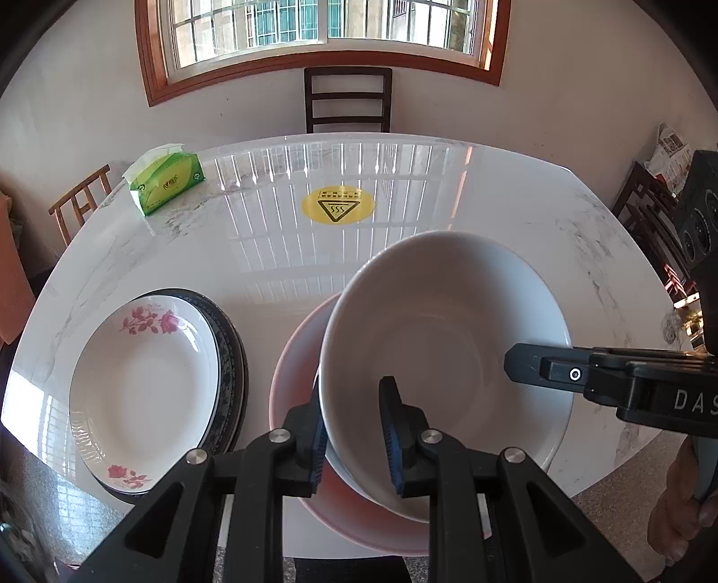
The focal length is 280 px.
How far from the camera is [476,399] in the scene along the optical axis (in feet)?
0.442

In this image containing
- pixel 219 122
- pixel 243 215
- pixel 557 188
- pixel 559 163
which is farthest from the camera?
pixel 559 163

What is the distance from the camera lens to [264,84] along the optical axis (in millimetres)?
766

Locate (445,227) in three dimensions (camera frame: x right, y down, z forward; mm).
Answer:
(115, -105, 324)

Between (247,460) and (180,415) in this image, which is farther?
(180,415)

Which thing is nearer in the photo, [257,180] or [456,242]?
[456,242]

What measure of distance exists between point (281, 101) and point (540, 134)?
127.4cm

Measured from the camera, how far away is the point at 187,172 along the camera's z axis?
1.221ft

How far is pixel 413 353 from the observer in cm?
13.7

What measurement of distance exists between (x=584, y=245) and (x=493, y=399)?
15.76 inches

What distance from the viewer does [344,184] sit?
1.246ft

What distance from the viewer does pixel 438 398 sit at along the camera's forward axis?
5.33 inches

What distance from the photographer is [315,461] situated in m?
0.071

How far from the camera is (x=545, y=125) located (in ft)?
3.023

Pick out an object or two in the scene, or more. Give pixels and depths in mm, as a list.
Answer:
- pink plate [295,381]: 128 mm
- dark-patterned plate [231,354]: 183 mm

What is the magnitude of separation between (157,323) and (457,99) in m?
1.306

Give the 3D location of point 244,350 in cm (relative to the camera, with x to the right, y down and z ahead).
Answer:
(-8.4, 3.1, 19.8)

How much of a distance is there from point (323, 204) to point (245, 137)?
94.4 cm
